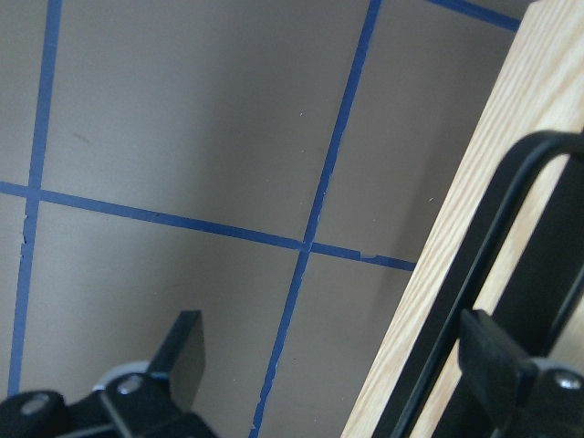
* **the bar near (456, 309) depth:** 13.6 centimeters
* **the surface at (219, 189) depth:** 37.6 centimeters
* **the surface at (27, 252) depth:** 36.9 centimeters
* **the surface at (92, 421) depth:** 9.5 centimeters
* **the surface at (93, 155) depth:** 35.4 centimeters
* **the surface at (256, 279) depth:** 40.5 centimeters
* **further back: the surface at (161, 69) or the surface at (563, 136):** The surface at (161, 69)
